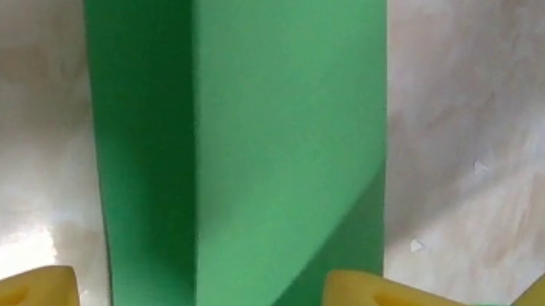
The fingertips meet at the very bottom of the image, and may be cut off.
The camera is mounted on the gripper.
**whats the distance gripper tips -> the green sheet near [235, 191]**
2.3cm.

